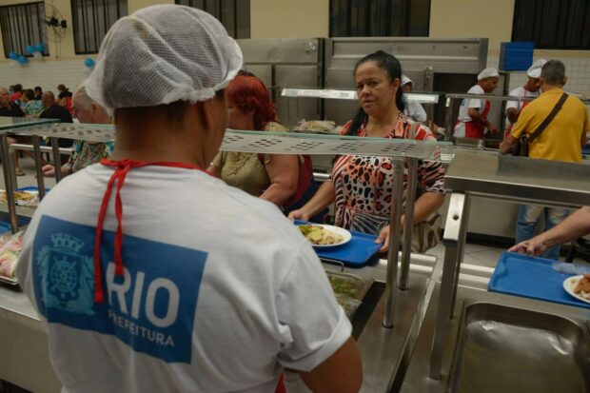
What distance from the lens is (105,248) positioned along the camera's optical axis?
23.9 inches

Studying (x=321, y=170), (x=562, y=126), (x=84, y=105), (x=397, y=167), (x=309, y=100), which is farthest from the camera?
(x=309, y=100)

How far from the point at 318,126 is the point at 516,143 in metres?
1.63

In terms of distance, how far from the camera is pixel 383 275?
4.55 ft

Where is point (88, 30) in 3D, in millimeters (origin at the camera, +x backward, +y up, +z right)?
(-8555, 2991, -3722)

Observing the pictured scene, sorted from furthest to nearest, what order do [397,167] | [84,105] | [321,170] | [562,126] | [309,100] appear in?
[309,100] → [321,170] → [562,126] → [84,105] → [397,167]

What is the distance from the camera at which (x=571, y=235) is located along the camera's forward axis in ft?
4.96

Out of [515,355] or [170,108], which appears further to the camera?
[515,355]

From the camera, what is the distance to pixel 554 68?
3.18m

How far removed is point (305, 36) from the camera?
256 inches

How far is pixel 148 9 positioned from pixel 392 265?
76cm

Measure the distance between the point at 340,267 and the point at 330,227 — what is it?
238 millimetres

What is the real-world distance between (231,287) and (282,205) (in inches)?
57.6

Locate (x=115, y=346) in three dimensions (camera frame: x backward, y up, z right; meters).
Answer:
(-0.66, -0.21, -0.25)

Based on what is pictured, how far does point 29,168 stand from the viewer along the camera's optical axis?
695 cm

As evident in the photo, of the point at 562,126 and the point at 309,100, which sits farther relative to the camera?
the point at 309,100

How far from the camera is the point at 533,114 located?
3178 mm

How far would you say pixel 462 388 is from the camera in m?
1.00

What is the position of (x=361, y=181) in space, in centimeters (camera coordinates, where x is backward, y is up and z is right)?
(-175, 6, 25)

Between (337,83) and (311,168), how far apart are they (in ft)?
9.41

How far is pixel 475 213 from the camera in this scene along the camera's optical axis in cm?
374

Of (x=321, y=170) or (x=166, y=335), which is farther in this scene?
(x=321, y=170)

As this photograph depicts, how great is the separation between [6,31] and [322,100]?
8.07 m
